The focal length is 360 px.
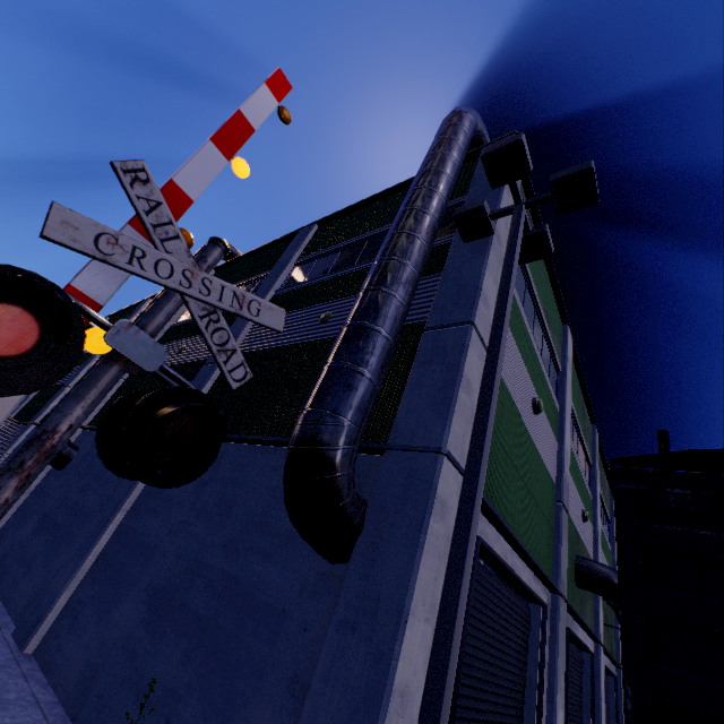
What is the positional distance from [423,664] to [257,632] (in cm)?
233

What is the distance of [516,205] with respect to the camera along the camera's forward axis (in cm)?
679

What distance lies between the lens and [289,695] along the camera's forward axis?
4273 millimetres

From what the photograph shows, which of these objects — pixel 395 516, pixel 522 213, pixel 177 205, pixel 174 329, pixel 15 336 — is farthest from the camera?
pixel 174 329

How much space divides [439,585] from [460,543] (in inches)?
58.4

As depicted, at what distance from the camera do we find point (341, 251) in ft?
41.2

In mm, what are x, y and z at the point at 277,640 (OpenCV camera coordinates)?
(-1110, 3674, 4770)

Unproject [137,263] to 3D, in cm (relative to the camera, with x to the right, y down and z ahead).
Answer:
(-169, -74, 272)

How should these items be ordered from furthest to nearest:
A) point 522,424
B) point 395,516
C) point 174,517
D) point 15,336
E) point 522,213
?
point 522,424
point 174,517
point 522,213
point 395,516
point 15,336

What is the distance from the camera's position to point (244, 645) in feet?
16.3

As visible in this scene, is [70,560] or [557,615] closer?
[70,560]

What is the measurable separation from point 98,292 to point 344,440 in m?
3.15

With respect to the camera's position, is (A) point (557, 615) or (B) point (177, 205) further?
(A) point (557, 615)

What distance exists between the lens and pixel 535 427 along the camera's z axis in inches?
395

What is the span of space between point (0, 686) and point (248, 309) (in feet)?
25.8

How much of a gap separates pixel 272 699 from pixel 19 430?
2525 centimetres

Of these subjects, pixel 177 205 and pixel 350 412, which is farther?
pixel 350 412

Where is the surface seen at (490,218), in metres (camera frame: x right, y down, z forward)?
(2.54, -2.83, 7.17)

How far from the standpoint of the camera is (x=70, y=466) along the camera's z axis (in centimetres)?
1293

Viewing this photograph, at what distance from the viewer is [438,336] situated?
6562 millimetres

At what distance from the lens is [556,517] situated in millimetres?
10859

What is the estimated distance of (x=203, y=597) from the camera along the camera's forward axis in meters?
5.90

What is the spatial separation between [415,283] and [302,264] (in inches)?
316
